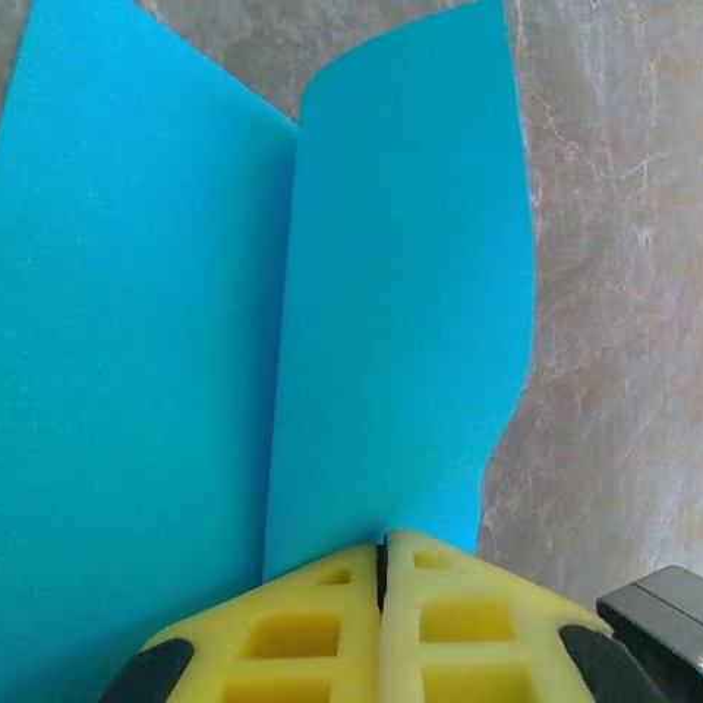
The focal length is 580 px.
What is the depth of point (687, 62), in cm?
31.8
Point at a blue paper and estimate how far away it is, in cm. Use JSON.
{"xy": [409, 299], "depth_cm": 7.3}
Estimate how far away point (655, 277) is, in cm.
28.1
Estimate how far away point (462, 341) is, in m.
0.08
